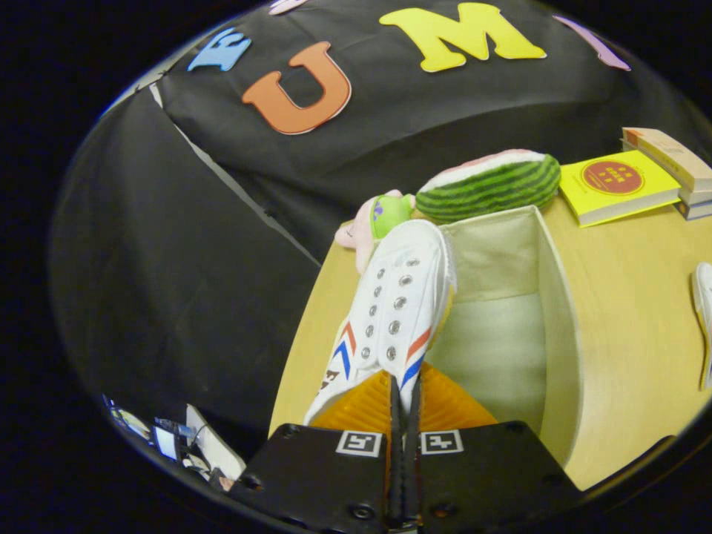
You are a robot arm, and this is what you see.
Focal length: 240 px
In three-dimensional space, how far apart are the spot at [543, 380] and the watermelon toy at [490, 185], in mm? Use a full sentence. The estimated distance from the watermelon toy at [490, 185] to the spot at [543, 380] is 338 mm.
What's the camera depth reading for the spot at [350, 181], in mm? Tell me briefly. The spot at [350, 181] sits 674 mm from the camera.
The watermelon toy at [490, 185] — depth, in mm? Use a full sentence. In this image, the depth of the watermelon toy at [490, 185] is roughly 317 mm.
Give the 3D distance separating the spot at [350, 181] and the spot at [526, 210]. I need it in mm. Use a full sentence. A string stretched from the spot at [350, 181] to the spot at [526, 210] would measure 565 mm.
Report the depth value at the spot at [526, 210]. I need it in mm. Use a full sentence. The photo places the spot at [526, 210] at a depth of 192 mm.
